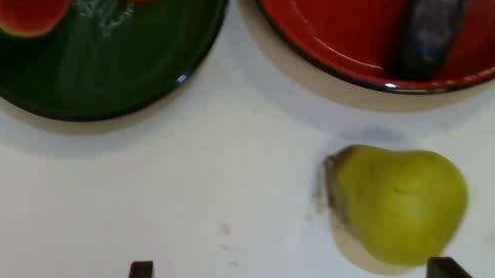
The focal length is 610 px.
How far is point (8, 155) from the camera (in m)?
0.485
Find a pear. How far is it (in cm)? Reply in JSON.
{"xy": [396, 202], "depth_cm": 38.5}
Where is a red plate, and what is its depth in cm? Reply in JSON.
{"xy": [316, 11], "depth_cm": 48.3}
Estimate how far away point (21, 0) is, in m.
0.451
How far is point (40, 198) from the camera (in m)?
0.474
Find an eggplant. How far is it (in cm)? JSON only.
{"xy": [438, 0], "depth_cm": 44.1}
